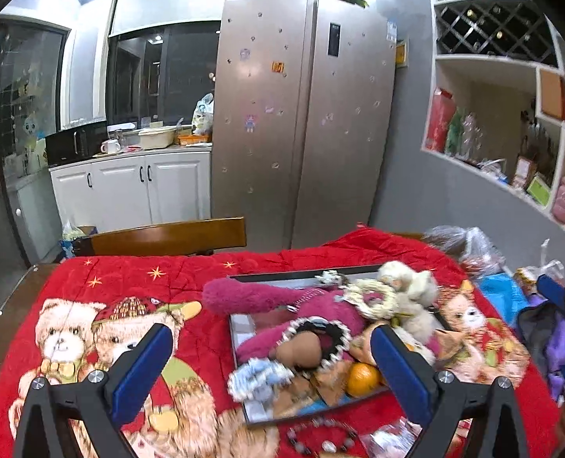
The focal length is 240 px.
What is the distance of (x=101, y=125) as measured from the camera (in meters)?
1.334

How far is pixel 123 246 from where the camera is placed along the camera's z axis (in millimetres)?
490

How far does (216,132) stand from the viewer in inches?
40.20

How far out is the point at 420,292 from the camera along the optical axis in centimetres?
28.5

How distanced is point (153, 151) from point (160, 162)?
88 mm

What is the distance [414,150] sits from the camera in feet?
3.390

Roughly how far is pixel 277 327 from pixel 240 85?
41.02 inches

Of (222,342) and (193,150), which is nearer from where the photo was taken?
(222,342)

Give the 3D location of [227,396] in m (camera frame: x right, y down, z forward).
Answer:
(-0.058, 0.180, 0.209)

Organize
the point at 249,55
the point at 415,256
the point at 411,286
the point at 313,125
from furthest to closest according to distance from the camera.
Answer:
the point at 313,125 > the point at 249,55 > the point at 415,256 > the point at 411,286

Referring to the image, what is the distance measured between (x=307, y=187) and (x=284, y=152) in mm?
222

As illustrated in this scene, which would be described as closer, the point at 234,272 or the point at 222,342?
the point at 222,342

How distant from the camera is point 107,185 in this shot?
134.2cm

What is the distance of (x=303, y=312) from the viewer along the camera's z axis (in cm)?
26.0

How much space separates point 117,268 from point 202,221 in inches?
9.16

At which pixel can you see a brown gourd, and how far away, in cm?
[303,347], 19.6 cm

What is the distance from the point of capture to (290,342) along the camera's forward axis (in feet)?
0.670

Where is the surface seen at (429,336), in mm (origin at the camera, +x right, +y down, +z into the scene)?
(194, 133, 247)
